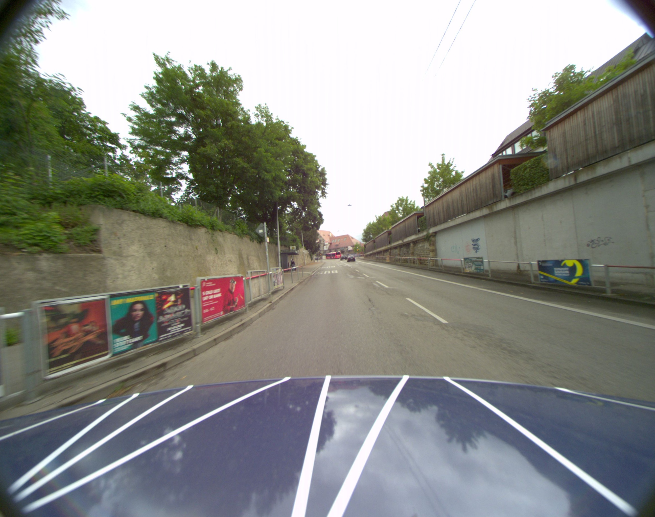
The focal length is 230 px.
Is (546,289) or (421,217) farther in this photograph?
(421,217)

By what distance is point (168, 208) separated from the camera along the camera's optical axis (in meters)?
9.78

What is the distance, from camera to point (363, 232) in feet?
213

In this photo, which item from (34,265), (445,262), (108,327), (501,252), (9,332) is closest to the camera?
(9,332)

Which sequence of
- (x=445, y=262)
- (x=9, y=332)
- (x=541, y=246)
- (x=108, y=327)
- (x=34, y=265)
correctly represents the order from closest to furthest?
(x=9, y=332)
(x=108, y=327)
(x=34, y=265)
(x=541, y=246)
(x=445, y=262)

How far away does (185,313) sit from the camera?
419 centimetres

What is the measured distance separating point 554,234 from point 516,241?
216 centimetres

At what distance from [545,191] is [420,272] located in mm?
9784

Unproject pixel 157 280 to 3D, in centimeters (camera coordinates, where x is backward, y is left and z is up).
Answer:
(-828, 618, -71)

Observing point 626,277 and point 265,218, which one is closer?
point 626,277

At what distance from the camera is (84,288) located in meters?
5.88

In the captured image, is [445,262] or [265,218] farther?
[265,218]

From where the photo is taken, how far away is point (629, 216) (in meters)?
7.54

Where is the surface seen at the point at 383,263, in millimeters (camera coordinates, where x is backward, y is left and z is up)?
(-33695, -7983, -349)

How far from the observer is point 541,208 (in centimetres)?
1065

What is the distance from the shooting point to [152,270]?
322 inches

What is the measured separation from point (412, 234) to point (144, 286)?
1030 inches

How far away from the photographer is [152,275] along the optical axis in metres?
8.11

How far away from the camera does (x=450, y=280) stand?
13.3 meters

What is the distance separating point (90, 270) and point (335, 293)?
807cm

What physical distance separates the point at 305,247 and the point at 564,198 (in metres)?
54.4

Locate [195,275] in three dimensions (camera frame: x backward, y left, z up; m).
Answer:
(-10.67, 6.16, -0.66)

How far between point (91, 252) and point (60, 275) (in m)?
1.01
